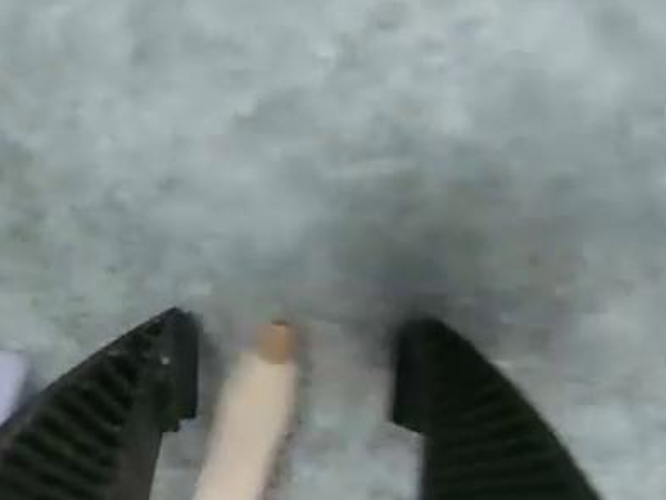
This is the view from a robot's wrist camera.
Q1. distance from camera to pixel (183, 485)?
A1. 13.9 centimetres.

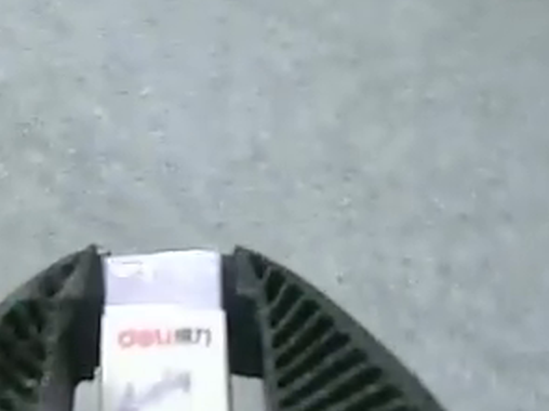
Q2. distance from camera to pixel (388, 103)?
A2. 44.9 centimetres.

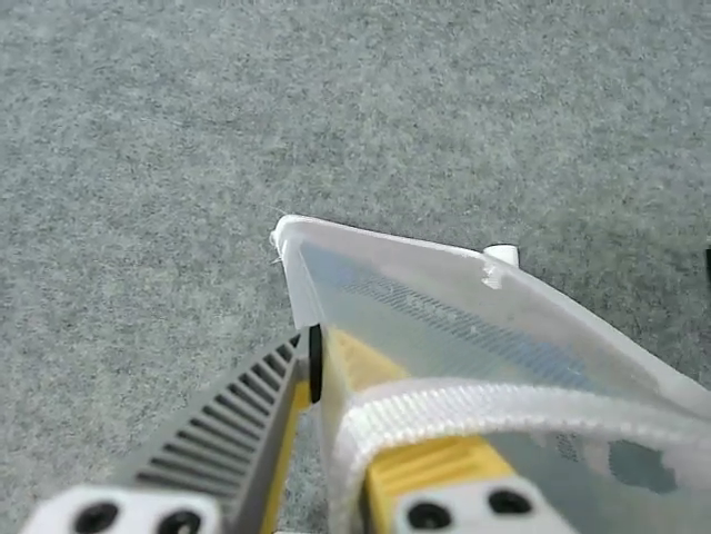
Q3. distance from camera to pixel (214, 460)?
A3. 8.3 centimetres.

